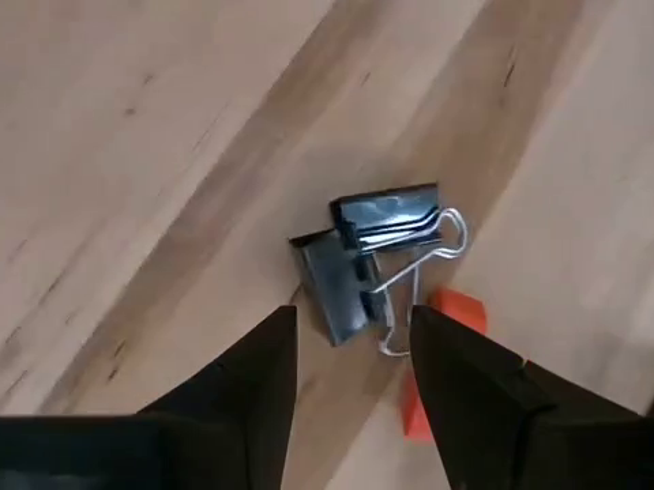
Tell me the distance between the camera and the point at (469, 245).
The depth of the point at (469, 245) is 0.162 m.

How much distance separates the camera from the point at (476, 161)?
From where the picture was taken, the point at (476, 161) is about 0.166 m away.

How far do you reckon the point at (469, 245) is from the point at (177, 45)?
A straight line from the point at (469, 245) to the point at (177, 45) would be 0.121 m long.

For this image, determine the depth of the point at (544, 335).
Looking through the camera, the point at (544, 335) is about 0.167 m away.

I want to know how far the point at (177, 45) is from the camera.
The distance between the camera and the point at (177, 45) comes out to 0.144 m.

